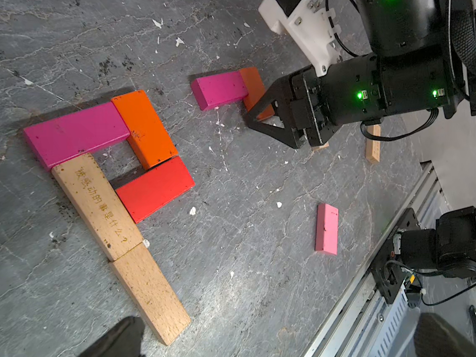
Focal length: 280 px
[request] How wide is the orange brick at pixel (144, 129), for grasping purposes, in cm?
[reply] 2.7 cm wide.
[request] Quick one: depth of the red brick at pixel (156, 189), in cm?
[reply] The camera is 23.1 cm from the red brick at pixel (156, 189).
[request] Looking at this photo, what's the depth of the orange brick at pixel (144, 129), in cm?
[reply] 23.6 cm from the camera.
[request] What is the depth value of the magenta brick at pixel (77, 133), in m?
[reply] Looks like 0.202 m.
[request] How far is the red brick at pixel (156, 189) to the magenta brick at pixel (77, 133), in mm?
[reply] About 65 mm, straight-line.
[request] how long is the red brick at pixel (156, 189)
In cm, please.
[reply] About 5.7 cm.
